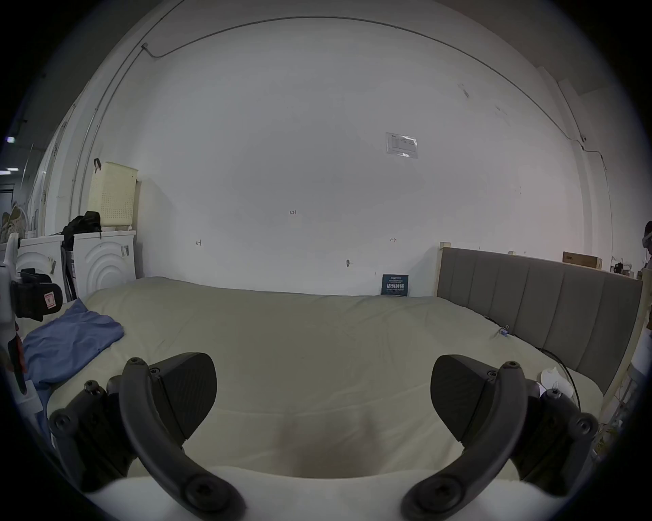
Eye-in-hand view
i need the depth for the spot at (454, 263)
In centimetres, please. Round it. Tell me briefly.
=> The depth of the spot at (454, 263) is 90 centimetres.
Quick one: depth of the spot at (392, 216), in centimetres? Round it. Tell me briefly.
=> The distance between the lens and the spot at (392, 216) is 111 centimetres.
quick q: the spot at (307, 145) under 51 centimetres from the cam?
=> nope
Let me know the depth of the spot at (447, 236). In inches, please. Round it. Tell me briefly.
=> The spot at (447, 236) is at a depth of 44 inches.
